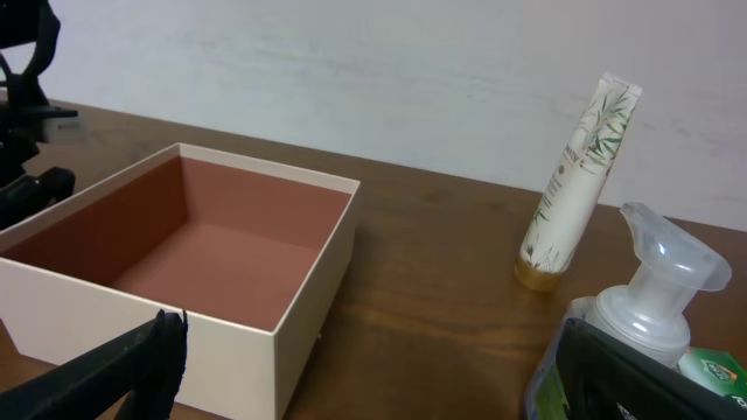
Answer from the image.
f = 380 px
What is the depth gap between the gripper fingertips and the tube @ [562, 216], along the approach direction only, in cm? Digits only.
23.2
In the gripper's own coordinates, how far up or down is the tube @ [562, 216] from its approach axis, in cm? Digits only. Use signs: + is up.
-7.5
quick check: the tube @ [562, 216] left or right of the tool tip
right
